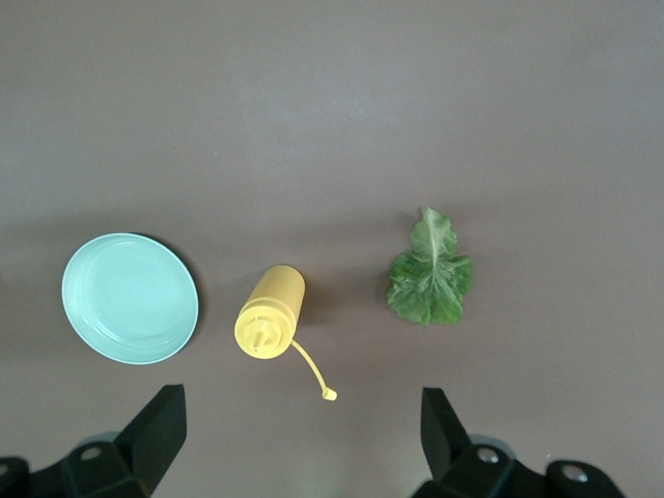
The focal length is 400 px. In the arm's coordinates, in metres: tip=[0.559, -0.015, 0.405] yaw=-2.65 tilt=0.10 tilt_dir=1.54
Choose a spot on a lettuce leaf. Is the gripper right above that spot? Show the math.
Lettuce leaf: at (430, 275)
Going straight down, the gripper lands at: (337, 235)
Gap right in the picture ≈ 0.127 m
Gap up in the picture ≈ -0.052 m
Picture right, in the arm's axes = (cos(yaw), sin(yaw)) = (cos(-2.65), sin(-2.65)) = (-0.882, -0.472)
Picture up, in the arm's axes = (-sin(yaw), cos(yaw)) = (0.472, -0.882)
Move = gap right · picture right + gap up · picture up = 0.127 · (-0.882, -0.472) + (-0.052) · (0.472, -0.882) = (-0.137, -0.014) m
Goal = tip + move = (0.559, -0.015) + (-0.137, -0.014) = (0.422, -0.029) m
Length of the move = √((-0.137)² + (-0.014)²) = 0.138 m
Lined up (within 0.02 m)? 0.138 ≥ 0.02, so no
